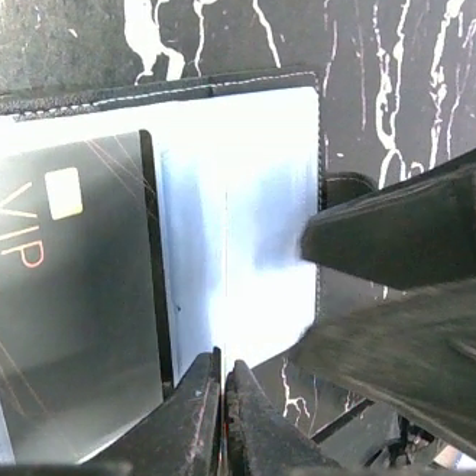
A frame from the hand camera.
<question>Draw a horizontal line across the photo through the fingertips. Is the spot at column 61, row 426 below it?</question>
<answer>yes</answer>
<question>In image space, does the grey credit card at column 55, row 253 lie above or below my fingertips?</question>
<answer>above</answer>
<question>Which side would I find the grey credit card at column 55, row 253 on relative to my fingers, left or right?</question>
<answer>left</answer>
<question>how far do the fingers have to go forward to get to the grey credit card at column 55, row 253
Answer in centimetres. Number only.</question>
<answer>1.4</answer>
